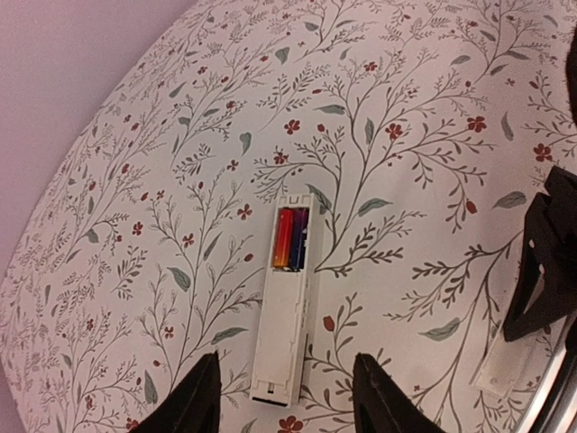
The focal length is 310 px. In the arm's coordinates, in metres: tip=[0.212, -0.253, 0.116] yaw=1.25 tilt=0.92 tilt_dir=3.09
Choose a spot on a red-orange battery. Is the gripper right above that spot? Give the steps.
Red-orange battery: at (287, 216)
Where the gripper would land: (344, 354)
Offset right in the image: about -0.033 m
Offset up in the image: about 0.099 m
Image right, in the arm's axes = (cos(yaw), sin(yaw)) = (cos(1.25), sin(1.25)) = (0.315, 0.949)
Image up, in the arm's axes = (-sin(yaw), cos(yaw)) = (-0.949, 0.315)
Move = offset right * image right + offset up * image up = -0.033 * (0.315, 0.949) + 0.099 * (-0.949, 0.315) = (-0.104, 0.000) m
Target = tip + move = (0.212, -0.253) + (-0.104, 0.000) = (0.108, -0.253) m
Length of the move = sqrt((-0.104)^2 + 0.000^2) = 0.104 m
Lined up (within 0.02 m)? 0.104 >= 0.02, so no
